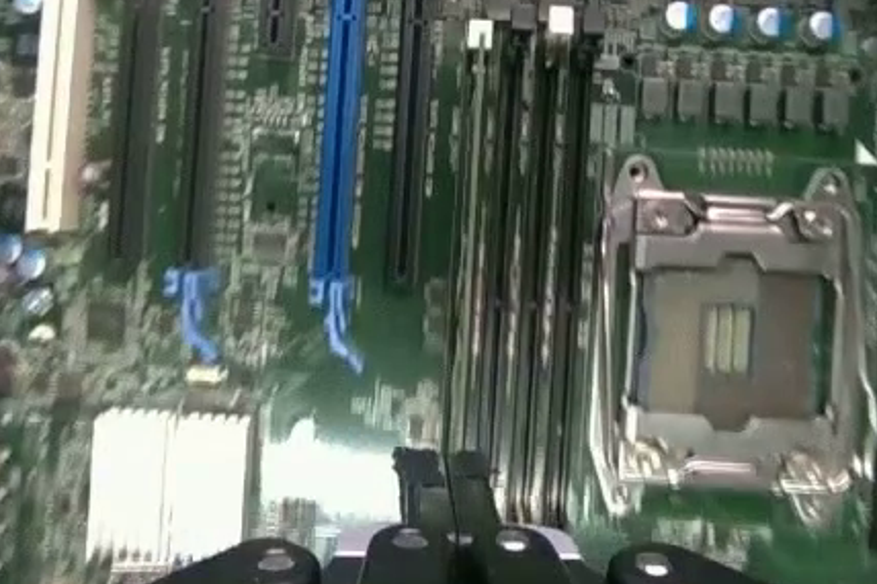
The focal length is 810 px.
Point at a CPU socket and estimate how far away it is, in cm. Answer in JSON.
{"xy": [730, 384], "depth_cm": 23.0}
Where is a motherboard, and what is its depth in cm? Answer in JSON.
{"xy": [595, 167], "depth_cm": 23.6}
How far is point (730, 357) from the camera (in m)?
0.231
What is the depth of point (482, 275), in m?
0.235
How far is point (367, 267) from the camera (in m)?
0.237
